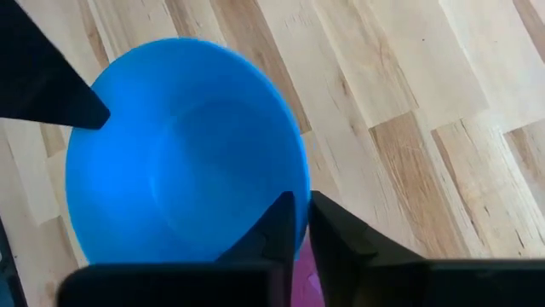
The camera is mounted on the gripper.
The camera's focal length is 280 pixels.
Operator: Going by depth from the camera, is the spot at (27,180) the nearer one relative to the spot at (279,43)?
a: No
b: Yes
Robot: a
Operator: Going by depth from the camera, is the spot at (117,24) the nearer one relative to the spot at (167,126)?
a: No
b: Yes
Robot: a
Operator: Going by depth from the camera, is the spot at (27,66) the nearer one relative to the spot at (226,202)?
a: Yes
b: No
Robot: a
